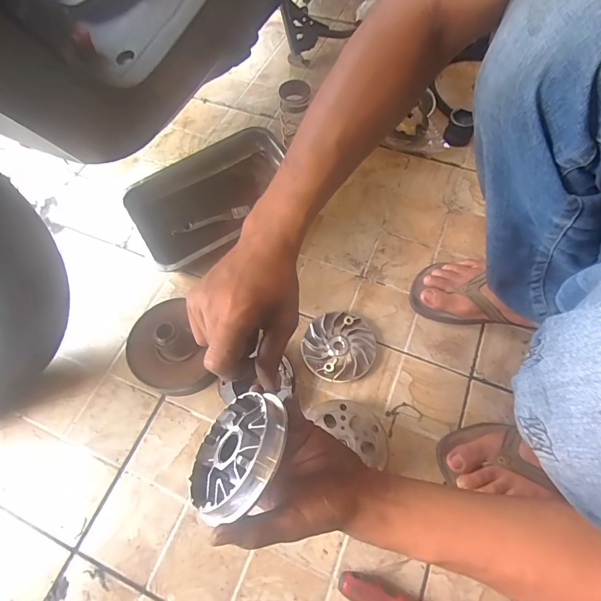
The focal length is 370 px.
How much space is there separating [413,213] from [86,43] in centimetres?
53.1

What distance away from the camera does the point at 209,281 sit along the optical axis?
0.946ft

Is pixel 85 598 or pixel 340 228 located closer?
pixel 85 598

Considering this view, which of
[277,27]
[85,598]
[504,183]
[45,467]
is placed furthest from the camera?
[277,27]

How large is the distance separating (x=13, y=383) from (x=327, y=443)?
0.426 meters

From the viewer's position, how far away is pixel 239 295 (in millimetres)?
262

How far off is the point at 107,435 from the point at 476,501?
18.43 inches

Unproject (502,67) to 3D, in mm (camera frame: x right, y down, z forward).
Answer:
(133, -154, 241)

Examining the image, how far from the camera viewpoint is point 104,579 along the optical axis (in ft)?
1.449

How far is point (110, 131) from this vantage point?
1.331 ft

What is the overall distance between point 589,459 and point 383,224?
0.548 m

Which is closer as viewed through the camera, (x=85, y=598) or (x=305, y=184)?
(x=305, y=184)

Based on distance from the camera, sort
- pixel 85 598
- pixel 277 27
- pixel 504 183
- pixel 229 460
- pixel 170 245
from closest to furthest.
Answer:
1. pixel 229 460
2. pixel 504 183
3. pixel 85 598
4. pixel 170 245
5. pixel 277 27

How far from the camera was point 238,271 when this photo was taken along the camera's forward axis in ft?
0.913

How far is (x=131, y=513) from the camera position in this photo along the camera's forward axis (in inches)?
18.46

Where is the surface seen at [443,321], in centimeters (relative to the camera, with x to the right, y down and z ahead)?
(22.2, 3.3, 56.8)

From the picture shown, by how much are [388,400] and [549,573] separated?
0.271m

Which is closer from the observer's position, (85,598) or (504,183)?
(504,183)

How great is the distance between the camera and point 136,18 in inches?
17.47

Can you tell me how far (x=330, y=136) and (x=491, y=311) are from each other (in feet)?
1.231

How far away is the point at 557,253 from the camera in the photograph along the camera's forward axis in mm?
368

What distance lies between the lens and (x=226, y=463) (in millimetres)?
282

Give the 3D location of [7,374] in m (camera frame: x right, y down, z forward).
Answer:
(-0.374, 0.094, 0.466)
